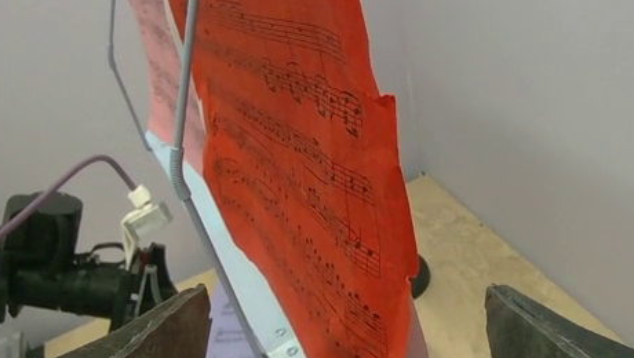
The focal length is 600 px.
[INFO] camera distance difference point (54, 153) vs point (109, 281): 23.3 cm.
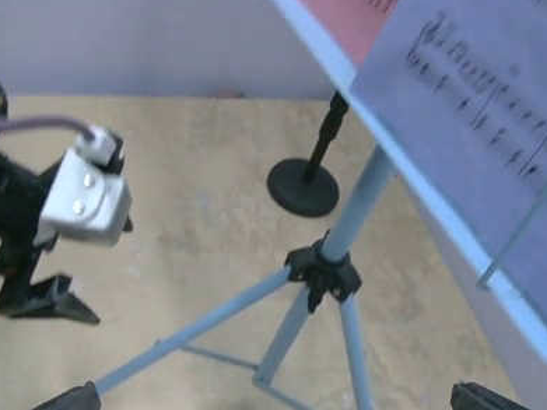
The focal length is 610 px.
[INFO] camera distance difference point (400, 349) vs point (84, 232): 38.5 cm.
